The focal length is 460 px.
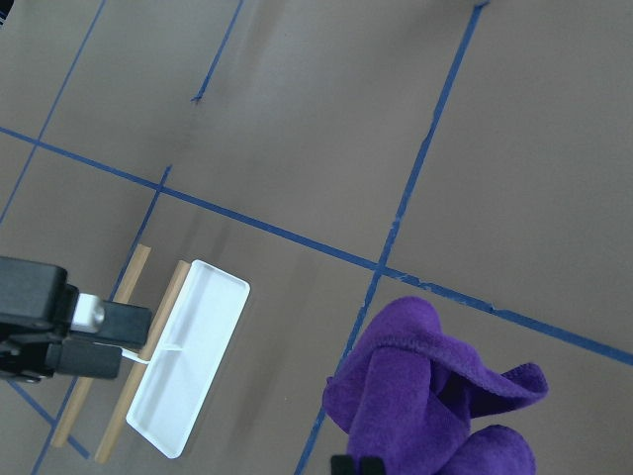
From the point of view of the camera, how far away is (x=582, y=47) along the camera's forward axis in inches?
19.18

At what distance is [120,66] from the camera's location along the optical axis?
88.0 cm

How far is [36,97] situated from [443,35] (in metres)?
0.89

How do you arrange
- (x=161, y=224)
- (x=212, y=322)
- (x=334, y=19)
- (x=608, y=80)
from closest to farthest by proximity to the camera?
(x=608, y=80)
(x=212, y=322)
(x=334, y=19)
(x=161, y=224)

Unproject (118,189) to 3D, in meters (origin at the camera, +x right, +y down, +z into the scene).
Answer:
(-0.342, -0.080, 0.785)

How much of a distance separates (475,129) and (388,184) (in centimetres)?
11.5

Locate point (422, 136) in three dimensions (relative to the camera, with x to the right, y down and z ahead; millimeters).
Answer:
(125, -119, 546)

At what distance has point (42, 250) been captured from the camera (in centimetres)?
84.2

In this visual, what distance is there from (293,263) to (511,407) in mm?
392

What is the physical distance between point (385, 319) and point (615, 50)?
43.2cm

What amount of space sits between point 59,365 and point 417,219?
375 millimetres

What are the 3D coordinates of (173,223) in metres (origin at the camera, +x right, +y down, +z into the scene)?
(-0.221, -0.020, 0.702)

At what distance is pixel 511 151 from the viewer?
0.49 metres

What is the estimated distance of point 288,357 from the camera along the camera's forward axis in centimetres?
55.0

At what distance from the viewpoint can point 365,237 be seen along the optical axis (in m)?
0.55

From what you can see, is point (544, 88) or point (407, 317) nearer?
point (407, 317)

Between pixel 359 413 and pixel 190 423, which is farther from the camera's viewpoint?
pixel 190 423

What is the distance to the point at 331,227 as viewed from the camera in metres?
0.57

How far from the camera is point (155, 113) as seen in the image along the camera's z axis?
792mm

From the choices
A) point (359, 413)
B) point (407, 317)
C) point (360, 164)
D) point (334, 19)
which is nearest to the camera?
point (359, 413)

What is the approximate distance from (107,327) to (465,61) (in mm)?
491

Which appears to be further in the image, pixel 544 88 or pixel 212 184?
pixel 212 184

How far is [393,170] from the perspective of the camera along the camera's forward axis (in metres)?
0.55
